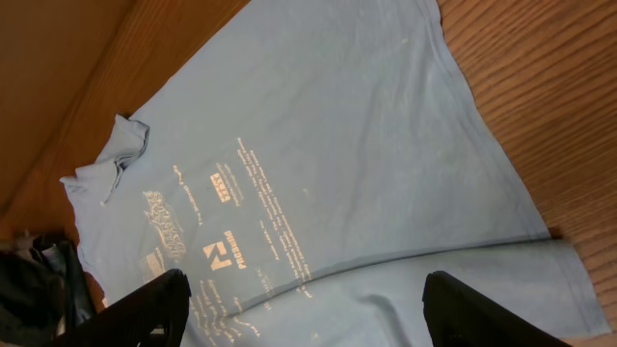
What's the 3D distance the shirt at pixel (318, 125) to the spot at (523, 225), in m?

0.222 metres

The shirt at pixel (318, 125) is it farther from camera than the spot at (523, 225)?

Yes

Is the spot at (208, 70) less than 0.3 metres away from where the picture was taken?

No

Estimate the distance from the camera to the spot at (274, 145). [m]

0.385 metres

The spot at (615, 94) or the spot at (148, 22): which one is nearer the camera?

The spot at (615, 94)

is the spot at (257, 321) nearer to camera compared to the spot at (99, 120)

Yes

